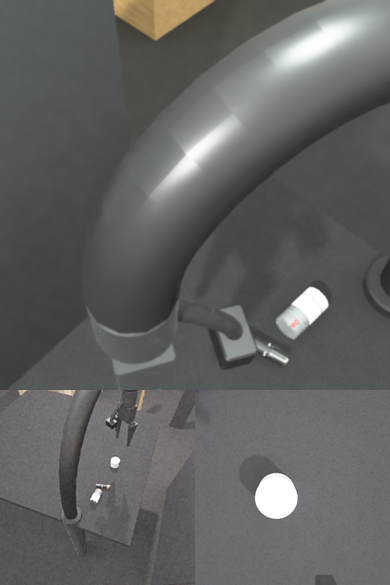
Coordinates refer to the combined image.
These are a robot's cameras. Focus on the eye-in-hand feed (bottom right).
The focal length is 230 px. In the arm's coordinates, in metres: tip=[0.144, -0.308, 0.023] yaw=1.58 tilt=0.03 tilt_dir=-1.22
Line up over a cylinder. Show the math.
Cylinder: at (276, 496)
Going straight down, the gripper lands at: (264, 511)
Error right in the picture ≈ 0.012 m
Error up in the picture ≈ 0.016 m
Picture right, in the arm's axes = (cos(yaw), sin(yaw)) = (cos(1.58), sin(1.58)) = (-0.009, 1.000)
Picture up, in the arm's axes = (-sin(yaw), cos(yaw)) = (-1.000, -0.009)
Move = error right × picture right + error up × picture up = 0.012 × (-0.009, 1.000) + 0.016 × (-1.000, -0.009) = (-0.016, 0.012) m
Target = tip + move = (0.144, -0.308) + (-0.016, 0.012) = (0.128, -0.296) m
Distance to move = √((-0.016)² + 0.012²) = 0.02000 m
Already lined up (within 0.02 m)? 0.02000 ≥ 0.02, so no
